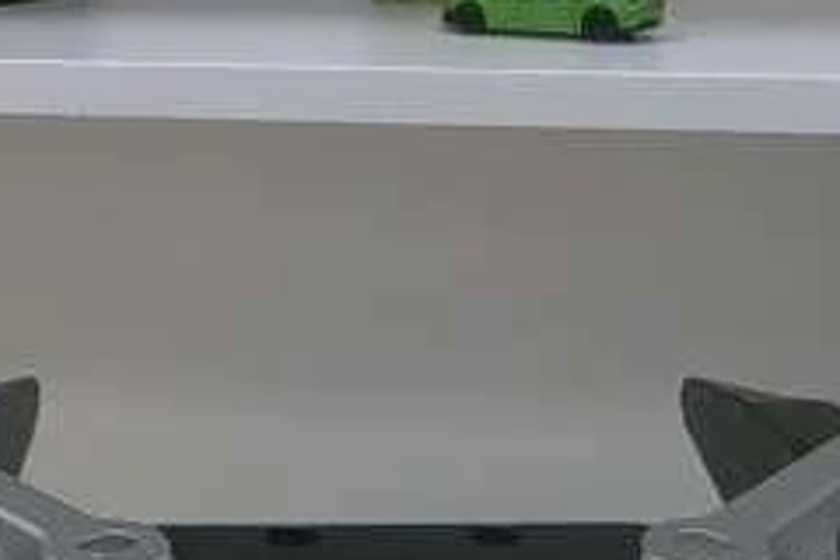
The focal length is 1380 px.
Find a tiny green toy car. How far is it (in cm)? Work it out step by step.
Position in the image: (572, 1)
Opposite edges: (449, 5), (663, 5)
Size in pixels = 663 - 449 = 214 px
Actual size ~ 7.6 cm
Distance = focal length * actual size / size in pixels = 1380 * 7.6 / 214 = 49.0 cm
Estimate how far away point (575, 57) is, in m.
0.456
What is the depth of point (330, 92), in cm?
43.2
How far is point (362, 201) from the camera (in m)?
0.680
